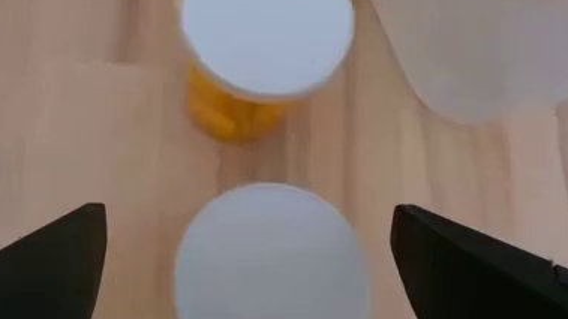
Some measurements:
Q: Estimate the camera's range to the spot at pixel 186,35. Give it in centimetres. Just the number.
A: 11.9
Q: What's the z-distance of the spot at pixel 492,153 from the camera in centimetres? Just the number.
A: 20.6
Q: Is the spot at pixel 68,5 set back farther from the camera than the spot at pixel 465,105? (yes/no)
A: No
Q: Which is more close to camera, the spot at pixel 149,66 or the spot at pixel 87,225?
A: spot at pixel 87,225
Q: How far are the spot at pixel 186,35 and the spot at pixel 149,66 from each other in centimetres? Just the number.
A: 6.8
